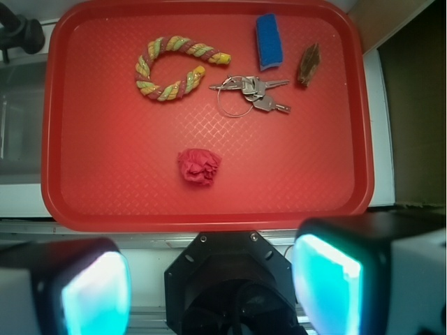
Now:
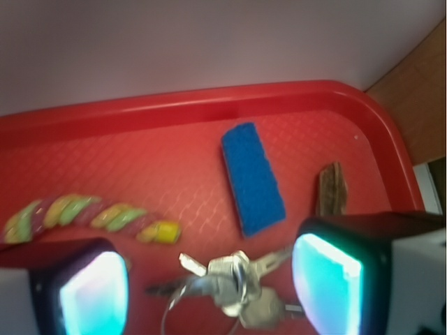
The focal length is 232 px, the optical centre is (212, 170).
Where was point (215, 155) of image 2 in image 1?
[251, 32]
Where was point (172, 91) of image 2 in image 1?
out of view
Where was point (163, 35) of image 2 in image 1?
out of view
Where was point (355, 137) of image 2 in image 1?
[333, 35]
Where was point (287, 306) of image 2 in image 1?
[277, 105]
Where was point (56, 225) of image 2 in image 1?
[170, 50]
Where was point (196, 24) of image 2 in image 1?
out of view
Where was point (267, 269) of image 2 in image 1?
[270, 86]
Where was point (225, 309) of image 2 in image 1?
[247, 97]
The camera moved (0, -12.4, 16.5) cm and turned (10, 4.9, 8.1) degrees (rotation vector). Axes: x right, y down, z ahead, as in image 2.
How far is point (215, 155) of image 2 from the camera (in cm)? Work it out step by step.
Match in image 1: (251, 32)
Lens distortion: too large to triangulate
Depth ~ 16.7 cm
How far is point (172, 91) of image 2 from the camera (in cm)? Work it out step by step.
Match in image 1: out of view, so can't triangulate
Depth ~ 16.2 cm
